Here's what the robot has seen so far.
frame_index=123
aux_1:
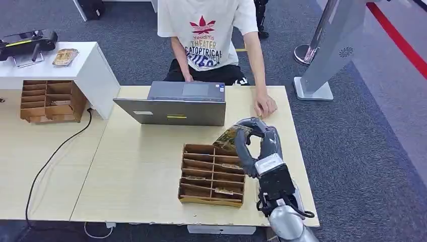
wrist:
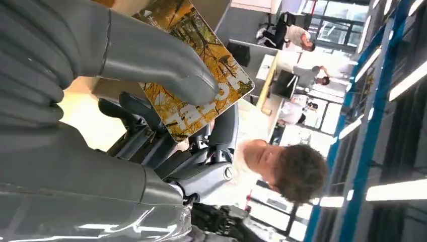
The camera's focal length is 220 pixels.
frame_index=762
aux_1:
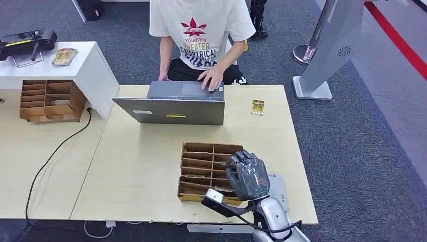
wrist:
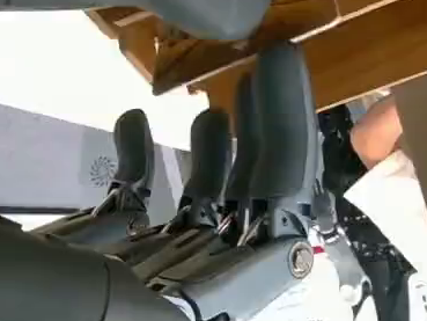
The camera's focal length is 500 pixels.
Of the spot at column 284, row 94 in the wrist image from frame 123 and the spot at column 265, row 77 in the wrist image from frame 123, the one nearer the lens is the spot at column 265, row 77 in the wrist image from frame 123.
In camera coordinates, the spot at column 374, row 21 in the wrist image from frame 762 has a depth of 0.18 meters.
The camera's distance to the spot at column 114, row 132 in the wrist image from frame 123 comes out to 0.57 meters.
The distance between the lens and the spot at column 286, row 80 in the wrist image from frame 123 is 3.23 meters.
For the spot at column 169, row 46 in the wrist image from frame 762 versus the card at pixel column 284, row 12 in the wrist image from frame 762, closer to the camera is the card at pixel column 284, row 12 in the wrist image from frame 762.
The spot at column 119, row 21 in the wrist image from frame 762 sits 0.16 meters from the camera.
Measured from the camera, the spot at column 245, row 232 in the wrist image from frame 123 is 1.85 meters away.
